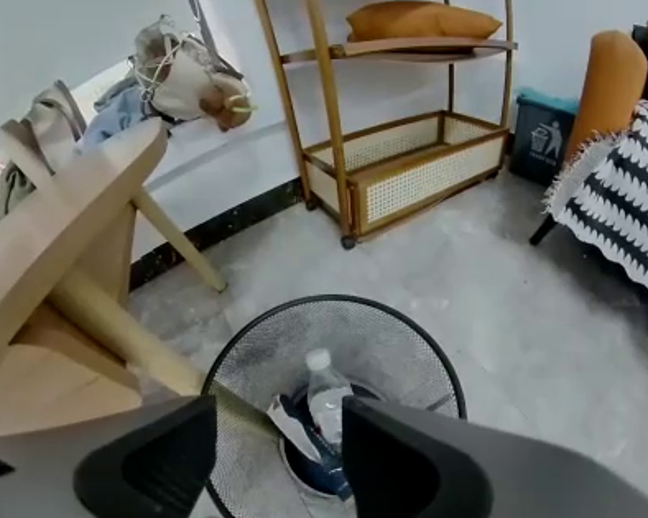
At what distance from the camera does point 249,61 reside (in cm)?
52.1

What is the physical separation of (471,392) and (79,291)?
563 millimetres

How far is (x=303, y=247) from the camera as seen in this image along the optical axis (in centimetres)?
71.5

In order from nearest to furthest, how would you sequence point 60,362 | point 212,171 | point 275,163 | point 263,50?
point 60,362 < point 263,50 < point 212,171 < point 275,163

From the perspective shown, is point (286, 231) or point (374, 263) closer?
point (374, 263)

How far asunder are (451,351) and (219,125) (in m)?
0.671

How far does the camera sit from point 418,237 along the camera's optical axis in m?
0.681

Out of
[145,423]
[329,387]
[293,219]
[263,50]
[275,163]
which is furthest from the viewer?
[293,219]

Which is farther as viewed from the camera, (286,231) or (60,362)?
(286,231)

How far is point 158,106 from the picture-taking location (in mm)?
406

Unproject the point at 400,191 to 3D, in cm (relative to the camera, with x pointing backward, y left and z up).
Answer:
(-63.3, -19.7, 17.2)

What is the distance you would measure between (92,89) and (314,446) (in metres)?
0.988

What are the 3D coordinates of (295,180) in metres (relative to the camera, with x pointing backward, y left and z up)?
(-0.807, 0.090, 0.263)

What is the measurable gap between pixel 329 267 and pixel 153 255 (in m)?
0.559

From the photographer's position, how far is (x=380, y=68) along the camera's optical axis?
733mm

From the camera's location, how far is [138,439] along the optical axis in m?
0.042

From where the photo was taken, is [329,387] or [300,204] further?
[300,204]

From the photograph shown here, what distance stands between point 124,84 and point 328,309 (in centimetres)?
74.2

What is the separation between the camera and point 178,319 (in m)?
0.590

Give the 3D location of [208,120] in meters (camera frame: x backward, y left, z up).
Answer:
(-0.543, 0.278, 0.356)

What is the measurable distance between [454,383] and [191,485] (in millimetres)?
197

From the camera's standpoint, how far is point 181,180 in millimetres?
610

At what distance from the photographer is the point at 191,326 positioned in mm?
568
